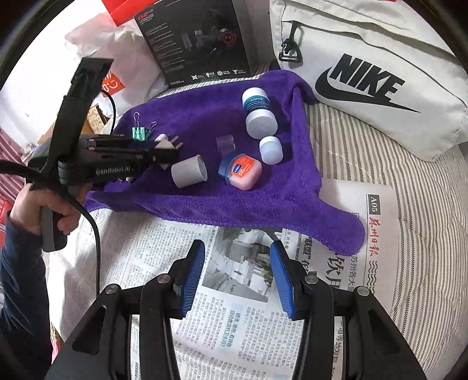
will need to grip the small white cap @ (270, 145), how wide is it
2 centimeters or so.
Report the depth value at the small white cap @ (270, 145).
About 17 centimeters from the camera.
